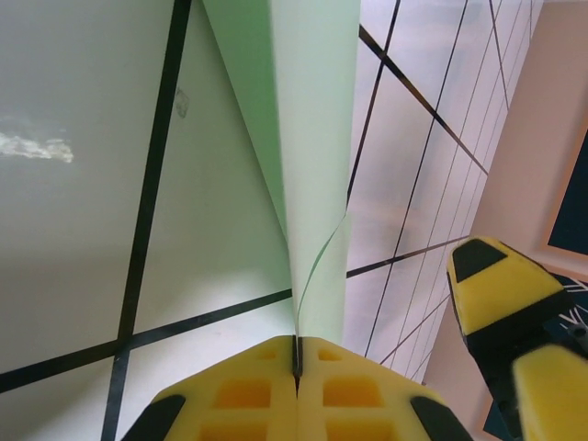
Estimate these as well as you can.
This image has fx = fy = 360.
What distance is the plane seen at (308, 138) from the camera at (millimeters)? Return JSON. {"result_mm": 120}
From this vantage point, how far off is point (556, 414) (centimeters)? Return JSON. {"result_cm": 11.2}
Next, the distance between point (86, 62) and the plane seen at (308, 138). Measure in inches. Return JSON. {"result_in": 2.8}
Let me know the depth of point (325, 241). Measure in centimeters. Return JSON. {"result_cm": 15.5}
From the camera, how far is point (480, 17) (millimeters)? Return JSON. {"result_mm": 261}
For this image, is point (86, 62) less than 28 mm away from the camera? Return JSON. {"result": false}
